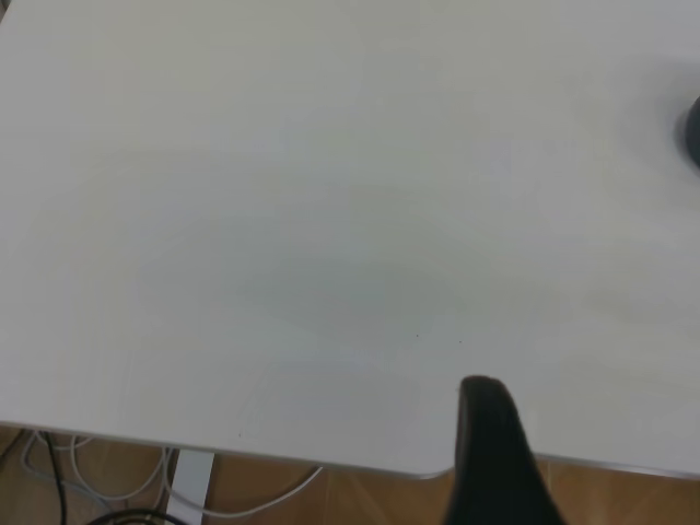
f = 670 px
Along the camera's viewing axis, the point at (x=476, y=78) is 546 millimeters out.
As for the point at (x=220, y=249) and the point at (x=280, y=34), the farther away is the point at (x=280, y=34).
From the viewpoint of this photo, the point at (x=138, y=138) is 488 millimeters away.
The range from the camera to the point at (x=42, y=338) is 420 millimeters.
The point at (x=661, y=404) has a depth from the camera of 445 millimeters.
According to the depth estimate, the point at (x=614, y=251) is 491 millimeters from the camera.
